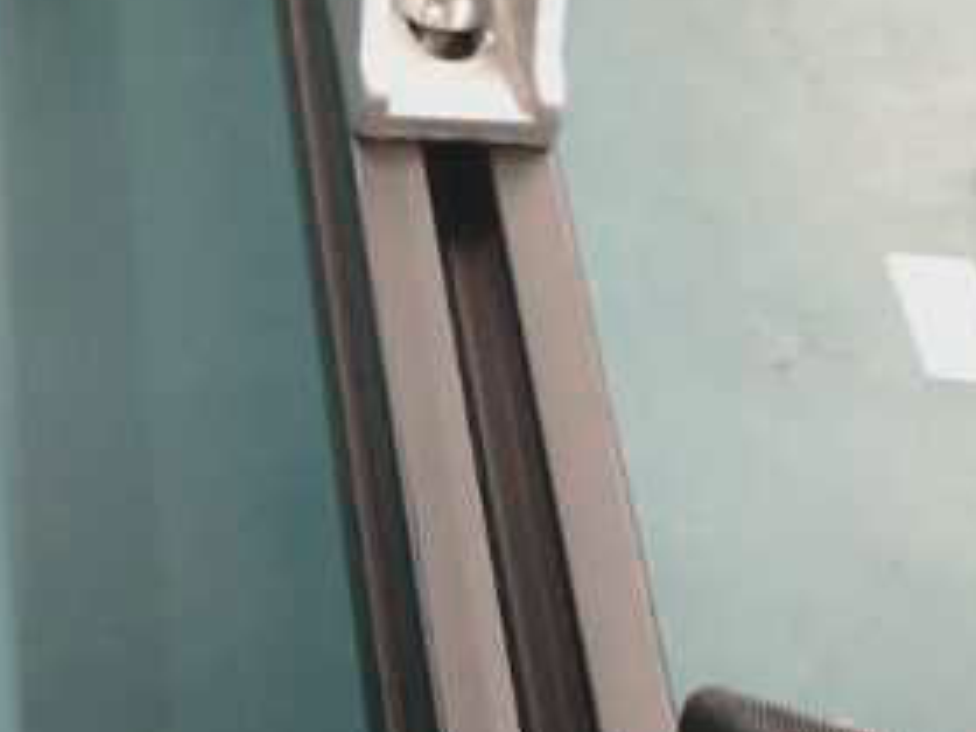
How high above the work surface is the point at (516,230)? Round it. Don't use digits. Four centimetres
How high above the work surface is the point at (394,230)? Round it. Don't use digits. Four centimetres
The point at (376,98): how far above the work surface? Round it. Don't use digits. Four centimetres
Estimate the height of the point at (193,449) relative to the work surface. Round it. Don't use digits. Zero centimetres
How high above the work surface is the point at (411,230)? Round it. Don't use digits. Four centimetres
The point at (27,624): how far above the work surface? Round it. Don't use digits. Zero centimetres
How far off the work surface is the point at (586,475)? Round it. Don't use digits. Four centimetres
